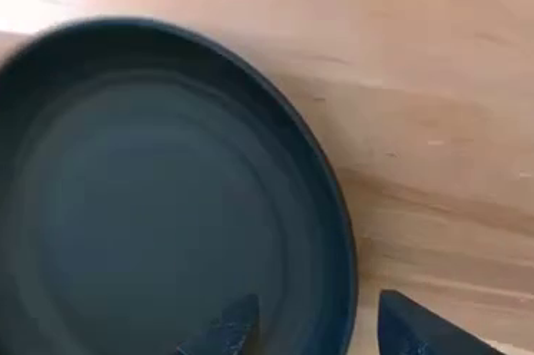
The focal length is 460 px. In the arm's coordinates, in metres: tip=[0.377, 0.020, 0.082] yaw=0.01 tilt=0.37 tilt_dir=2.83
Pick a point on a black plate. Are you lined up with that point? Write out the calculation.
Black plate: pixel (145, 203)
Where the gripper would land: (378, 230)
Offset right in the image: about -0.102 m
Offset up in the image: about 0.007 m
Image right, in the arm's axes = (cos(yaw), sin(yaw)) = (cos(0.01), sin(0.01)) = (1.000, 0.010)
Image up, in the arm's axes = (-sin(yaw), cos(yaw)) = (-0.010, 1.000)
Move = offset right * image right + offset up * image up = -0.102 * (1.000, 0.010) + 0.007 * (-0.010, 1.000) = (-0.102, 0.006) m
Goal = tip + move = (0.377, 0.020) + (-0.102, 0.006) = (0.275, 0.026) m
Distance to move = sqrt((-0.102)^2 + 0.006^2) = 0.102 m
Lined up (within 0.02 m)? 0.102 >= 0.02, so no
